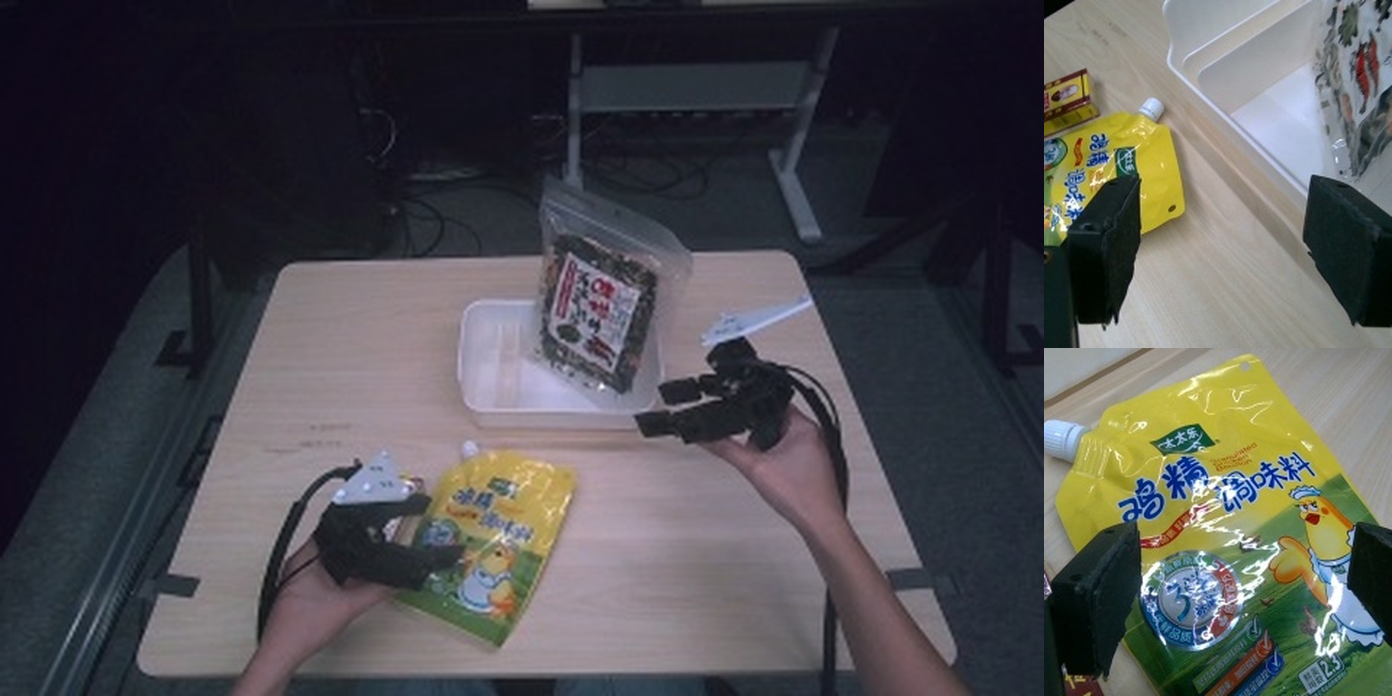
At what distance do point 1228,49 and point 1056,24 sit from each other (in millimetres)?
339

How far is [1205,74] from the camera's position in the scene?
255 mm

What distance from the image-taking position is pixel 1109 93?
357mm

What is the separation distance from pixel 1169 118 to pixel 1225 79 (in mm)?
78

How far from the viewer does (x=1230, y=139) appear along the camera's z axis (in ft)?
0.923

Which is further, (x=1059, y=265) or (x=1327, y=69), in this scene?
(x=1327, y=69)

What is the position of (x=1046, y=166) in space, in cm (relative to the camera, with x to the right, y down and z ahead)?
(-16.2, -0.7, 29.0)

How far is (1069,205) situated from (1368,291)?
241mm

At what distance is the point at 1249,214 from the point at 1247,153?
0.047 meters

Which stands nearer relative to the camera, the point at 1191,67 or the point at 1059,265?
the point at 1059,265

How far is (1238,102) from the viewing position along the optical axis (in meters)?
0.299

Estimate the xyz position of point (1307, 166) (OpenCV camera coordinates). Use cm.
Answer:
(6.9, -0.6, 26.0)

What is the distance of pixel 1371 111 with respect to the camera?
0.183m

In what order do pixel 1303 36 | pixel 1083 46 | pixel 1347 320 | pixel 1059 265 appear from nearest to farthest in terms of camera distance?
pixel 1059 265 < pixel 1347 320 < pixel 1303 36 < pixel 1083 46

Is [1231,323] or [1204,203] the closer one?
[1231,323]

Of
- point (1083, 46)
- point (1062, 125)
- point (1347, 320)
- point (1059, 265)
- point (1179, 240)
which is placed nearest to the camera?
point (1059, 265)

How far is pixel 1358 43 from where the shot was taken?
0.199 meters

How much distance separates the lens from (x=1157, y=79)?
1.163 ft

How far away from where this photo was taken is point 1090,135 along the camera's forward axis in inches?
12.14

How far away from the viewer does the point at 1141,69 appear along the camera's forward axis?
37.0cm

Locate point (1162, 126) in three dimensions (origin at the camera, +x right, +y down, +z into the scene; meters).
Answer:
(-0.053, -0.044, 0.299)

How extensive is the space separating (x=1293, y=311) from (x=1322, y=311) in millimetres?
18

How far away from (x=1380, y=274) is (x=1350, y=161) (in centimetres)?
14.7
